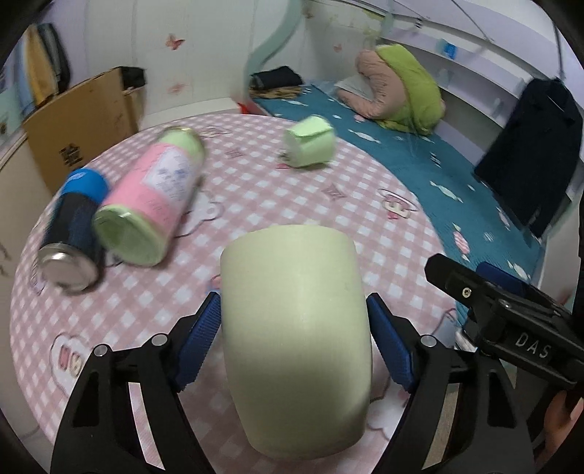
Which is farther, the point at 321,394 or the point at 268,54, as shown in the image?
the point at 268,54

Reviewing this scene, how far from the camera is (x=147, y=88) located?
1.03 m

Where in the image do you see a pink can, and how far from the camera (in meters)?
[153,201], 0.143 meters

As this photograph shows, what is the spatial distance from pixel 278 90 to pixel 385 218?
1374 millimetres

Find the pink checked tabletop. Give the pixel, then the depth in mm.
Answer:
(292,190), 249 mm

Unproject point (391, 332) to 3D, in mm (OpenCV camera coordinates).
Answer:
(40, 39, 79)

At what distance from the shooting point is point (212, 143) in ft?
1.00

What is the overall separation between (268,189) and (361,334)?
0.19 metres

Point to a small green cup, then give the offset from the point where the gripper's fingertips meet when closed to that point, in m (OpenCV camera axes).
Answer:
(310, 146), offset (0.021, -0.140, 0.114)

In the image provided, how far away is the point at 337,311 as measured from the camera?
0.09 m

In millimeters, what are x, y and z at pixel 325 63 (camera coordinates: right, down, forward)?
(271, -1416, 1422)

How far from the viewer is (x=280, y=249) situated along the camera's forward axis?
3.69 inches

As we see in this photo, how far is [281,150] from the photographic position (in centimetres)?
30.3

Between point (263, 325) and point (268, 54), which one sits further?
point (268, 54)

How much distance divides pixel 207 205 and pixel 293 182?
0.10 meters

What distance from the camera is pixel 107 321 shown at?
130 millimetres

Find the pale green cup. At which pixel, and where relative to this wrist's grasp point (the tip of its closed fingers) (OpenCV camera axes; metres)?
(295, 321), offset (0.001, -0.003, -0.050)

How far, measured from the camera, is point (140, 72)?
32.79 inches

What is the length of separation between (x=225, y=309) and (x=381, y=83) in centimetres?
148.4

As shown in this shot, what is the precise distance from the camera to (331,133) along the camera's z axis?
24.5cm

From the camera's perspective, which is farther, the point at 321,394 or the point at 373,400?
the point at 373,400
